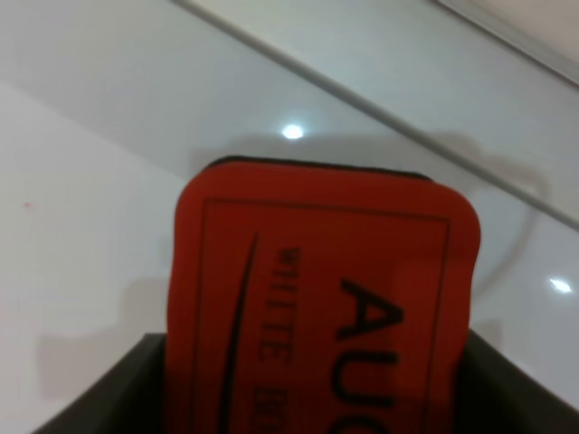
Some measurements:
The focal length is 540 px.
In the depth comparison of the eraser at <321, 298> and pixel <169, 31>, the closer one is the eraser at <321, 298>.
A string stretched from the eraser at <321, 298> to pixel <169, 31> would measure 0.139 m.
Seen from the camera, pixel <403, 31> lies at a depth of 0.200 m.
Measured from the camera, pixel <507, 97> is 0.205 m away.
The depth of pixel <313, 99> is 0.203 m.
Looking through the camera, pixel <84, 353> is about 0.214 m away.
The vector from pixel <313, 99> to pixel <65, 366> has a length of 0.141 m.
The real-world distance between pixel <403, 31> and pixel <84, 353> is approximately 0.172 m.
